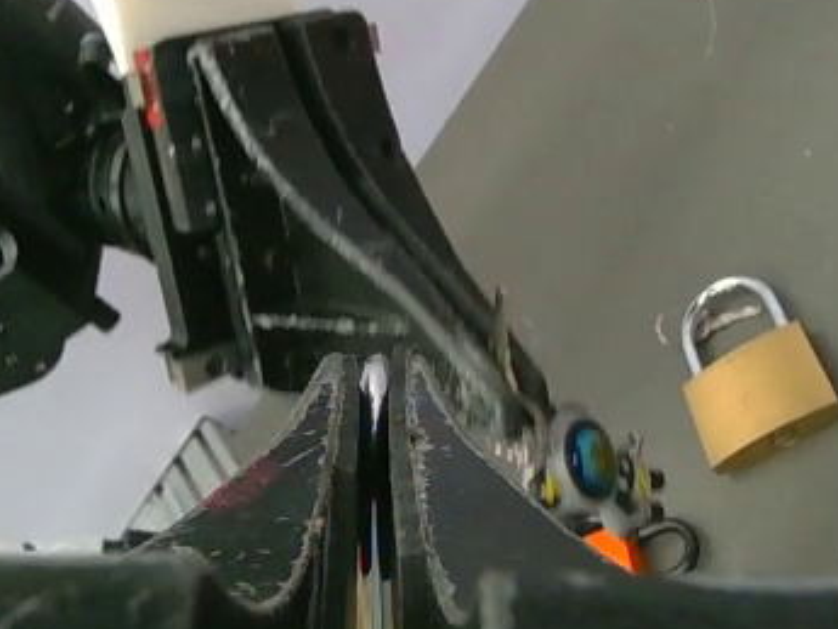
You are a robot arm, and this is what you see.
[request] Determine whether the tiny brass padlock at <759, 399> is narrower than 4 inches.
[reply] Yes.
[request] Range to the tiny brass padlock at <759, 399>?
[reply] 17 inches.
